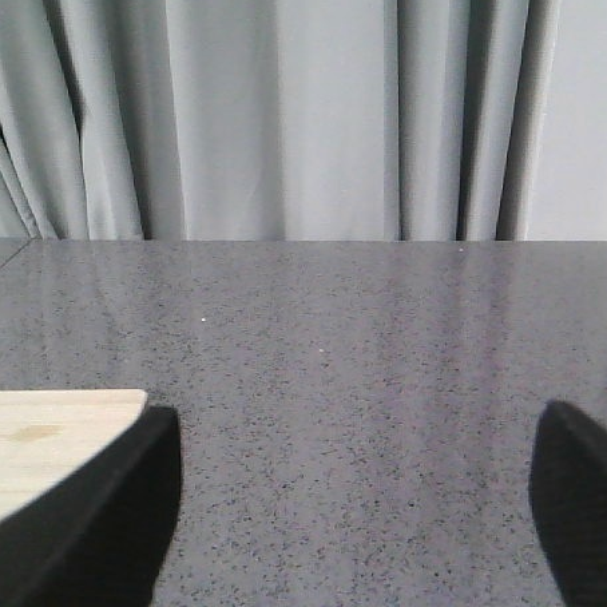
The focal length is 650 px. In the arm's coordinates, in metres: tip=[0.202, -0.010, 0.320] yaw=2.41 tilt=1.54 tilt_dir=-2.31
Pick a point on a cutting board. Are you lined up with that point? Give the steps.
Cutting board: pixel (14, 453)
Where the gripper would land, going straight down: below the image
Error right in the image ≈ -0.209 m
Error up in the image ≈ 0.230 m
Image right, in the arm's axes = (cos(yaw), sin(yaw)) = (cos(2.41), sin(2.41)) = (-0.744, 0.668)
Image up, in the arm's axes = (-sin(yaw), cos(yaw)) = (-0.668, -0.744)
Move = error right × image right + error up × image up = -0.209 × (-0.744, 0.668) + 0.230 × (-0.668, -0.744) = (0.002, -0.311) m
New position = tip + move = (0.202, -0.010) + (0.002, -0.311) = (0.204, -0.321) m
Length of the move = √(0.002² + (-0.311)²) = 0.311 m
Lined up (within 0.02 m)? 0.311 ≥ 0.02, so no
